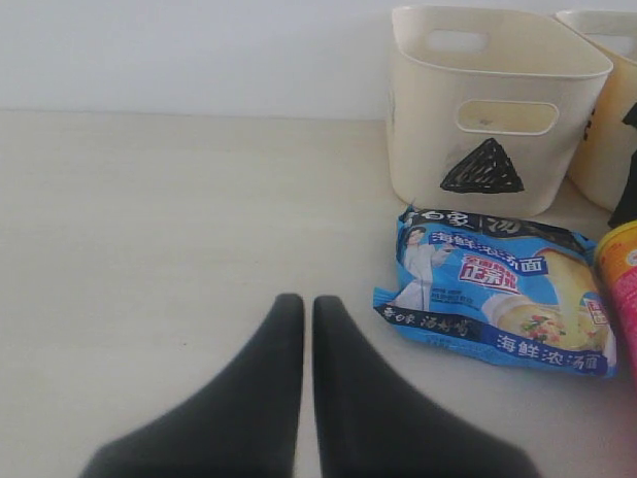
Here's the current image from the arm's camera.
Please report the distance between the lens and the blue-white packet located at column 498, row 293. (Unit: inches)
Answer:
12.8 inches
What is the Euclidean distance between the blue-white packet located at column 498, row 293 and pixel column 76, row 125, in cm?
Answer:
55.4 centimeters
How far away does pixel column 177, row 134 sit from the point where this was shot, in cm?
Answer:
62.6 centimeters
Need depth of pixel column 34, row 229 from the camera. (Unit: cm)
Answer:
46.0 centimeters
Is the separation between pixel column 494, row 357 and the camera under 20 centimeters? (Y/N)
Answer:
N
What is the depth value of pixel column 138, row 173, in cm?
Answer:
54.6 centimeters
